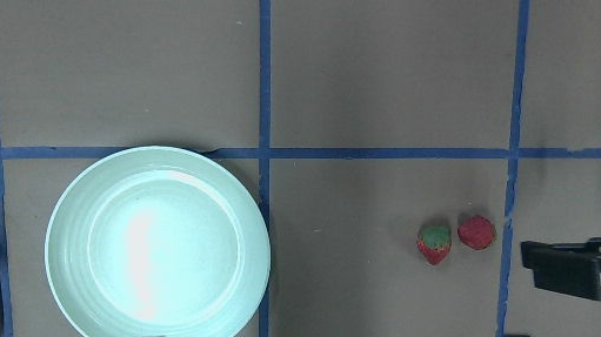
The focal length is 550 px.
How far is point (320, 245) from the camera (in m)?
0.524
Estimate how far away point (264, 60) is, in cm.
49.4
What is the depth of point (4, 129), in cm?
48.4
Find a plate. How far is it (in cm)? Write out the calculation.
Position in the image: (159, 242)
Opposite edges: (46, 240), (269, 266)
Size in pixels = √((269 - 46)² + (266 - 240)²) = 225 px
True size ≈ 19.6 cm
Depth = focal length × true size / size in pixels = 550 × 19.6 / 225 = 47.9 cm
